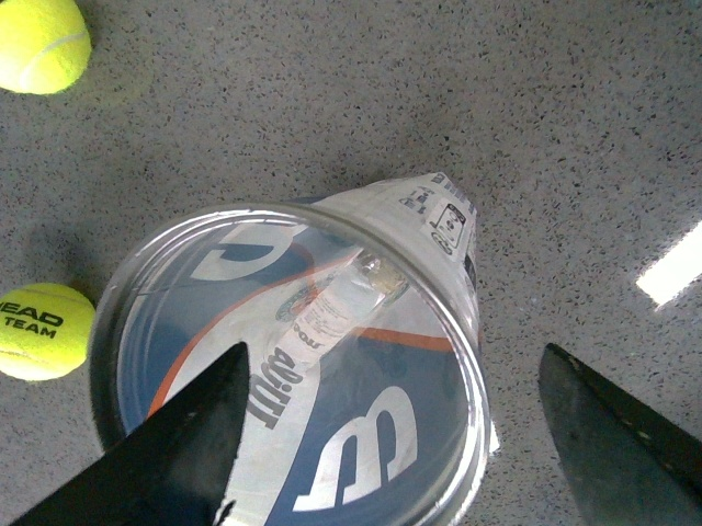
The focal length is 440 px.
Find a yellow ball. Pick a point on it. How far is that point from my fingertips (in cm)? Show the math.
Where the fingertips would meet: at (388, 361), depth ≈ 10.2 cm
Yellow ball: at (45, 317), depth ≈ 28.3 cm
Forward = object depth - fingertip depth = 28.3 - 10.2 = 18.1 cm
Right of the fingertips ≈ -20.8 cm
Down from the fingertips ≈ 1.0 cm
Distance = sqrt(forward^2 + right^2 + down^2) = sqrt(18.1^2 + (-20.8)^2 + 1.0^2) = 27.6 cm
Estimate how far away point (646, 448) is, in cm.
6.9
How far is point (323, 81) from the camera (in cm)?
26.5
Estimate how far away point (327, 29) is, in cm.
25.8
